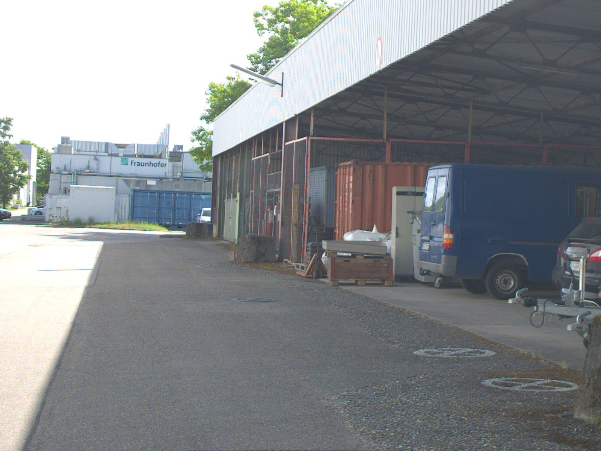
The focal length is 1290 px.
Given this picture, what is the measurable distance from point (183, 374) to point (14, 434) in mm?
3386

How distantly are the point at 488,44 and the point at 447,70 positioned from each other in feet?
13.3

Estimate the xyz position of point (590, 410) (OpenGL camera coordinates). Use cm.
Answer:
(203, -128, -905)

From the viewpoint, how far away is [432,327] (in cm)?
1651

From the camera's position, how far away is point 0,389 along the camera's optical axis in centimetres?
1049

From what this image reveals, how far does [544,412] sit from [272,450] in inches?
105

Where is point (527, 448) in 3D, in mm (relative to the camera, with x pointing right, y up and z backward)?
(1455, -1420, -8285)

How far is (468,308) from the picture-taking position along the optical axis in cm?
1990

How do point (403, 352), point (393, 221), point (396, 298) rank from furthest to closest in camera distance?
point (393, 221), point (396, 298), point (403, 352)

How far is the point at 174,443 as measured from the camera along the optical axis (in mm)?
8267

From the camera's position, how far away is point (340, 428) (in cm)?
893

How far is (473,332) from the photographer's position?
15961mm

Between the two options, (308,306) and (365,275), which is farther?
(365,275)

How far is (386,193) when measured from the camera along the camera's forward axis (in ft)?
95.6

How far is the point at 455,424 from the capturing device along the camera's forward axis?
9.14m

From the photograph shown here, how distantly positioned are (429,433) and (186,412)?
1867 mm

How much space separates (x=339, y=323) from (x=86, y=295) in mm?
5421

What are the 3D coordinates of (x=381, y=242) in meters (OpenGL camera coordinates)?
(1.62, -0.34, -25.82)

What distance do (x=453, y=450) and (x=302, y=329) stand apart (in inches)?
313

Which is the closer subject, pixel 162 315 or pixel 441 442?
pixel 441 442

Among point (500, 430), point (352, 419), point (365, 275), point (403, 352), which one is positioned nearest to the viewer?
point (500, 430)

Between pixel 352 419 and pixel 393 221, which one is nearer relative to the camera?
pixel 352 419

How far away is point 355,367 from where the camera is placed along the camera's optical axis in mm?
12319
